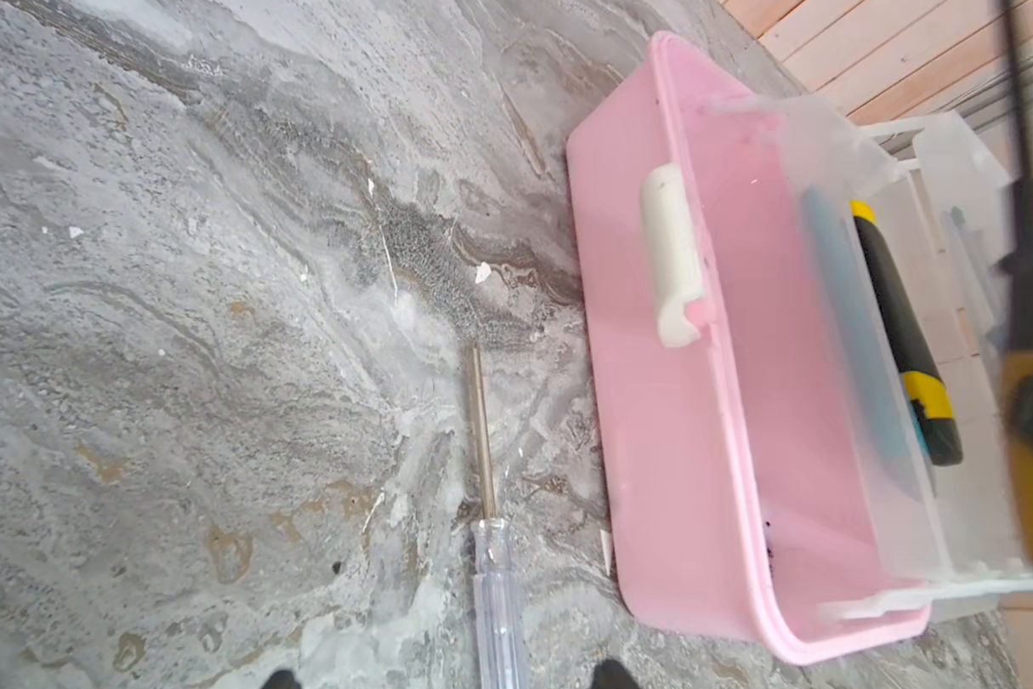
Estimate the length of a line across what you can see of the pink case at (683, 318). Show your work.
Real span ≈ 24.4 cm
Edges: (611, 93), (794, 662)
Apparent span = √((794 - 611)² + (662 - 93)²) = 598 px
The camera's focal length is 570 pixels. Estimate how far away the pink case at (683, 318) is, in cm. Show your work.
Distance = focal length · real span / apparent span = 570 · 24.4 / 598 = 23.3 cm
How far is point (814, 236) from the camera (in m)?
0.292
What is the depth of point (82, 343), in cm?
16.7
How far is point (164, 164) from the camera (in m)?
0.196
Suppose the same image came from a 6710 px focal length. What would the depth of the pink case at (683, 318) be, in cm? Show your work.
Distance = focal length · real span / apparent span = 6710 · 24.4 / 598 = 273.8 cm
